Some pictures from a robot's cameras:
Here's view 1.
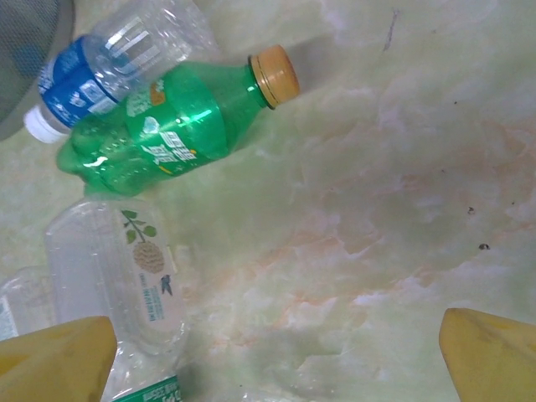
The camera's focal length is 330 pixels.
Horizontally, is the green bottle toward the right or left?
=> Left
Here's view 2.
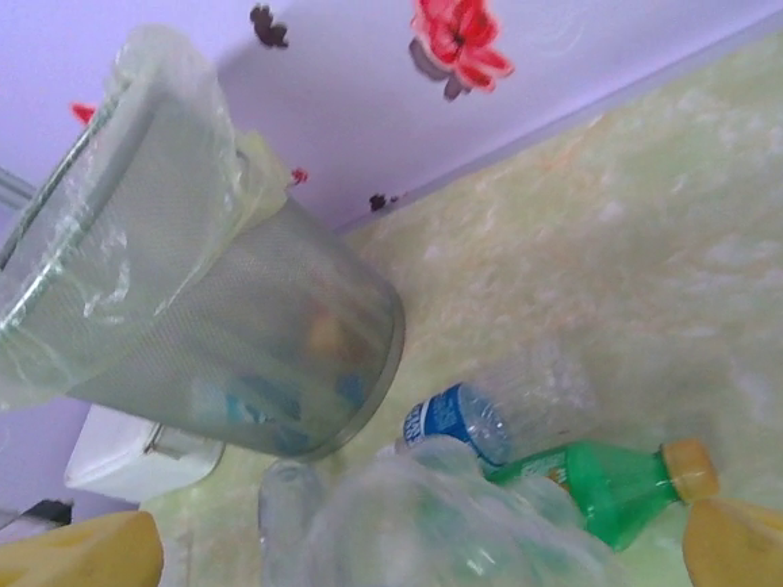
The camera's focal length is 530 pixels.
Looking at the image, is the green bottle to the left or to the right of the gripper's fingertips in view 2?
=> Right
